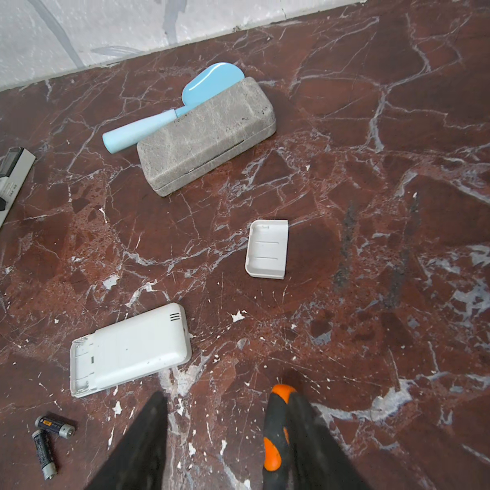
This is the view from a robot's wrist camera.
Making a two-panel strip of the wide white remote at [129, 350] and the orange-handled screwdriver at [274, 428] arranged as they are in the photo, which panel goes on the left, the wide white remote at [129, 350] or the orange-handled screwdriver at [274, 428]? The wide white remote
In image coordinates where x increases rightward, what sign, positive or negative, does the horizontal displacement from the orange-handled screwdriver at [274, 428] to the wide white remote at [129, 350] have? Negative
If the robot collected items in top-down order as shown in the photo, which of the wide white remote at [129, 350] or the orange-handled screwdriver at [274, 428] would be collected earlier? The wide white remote
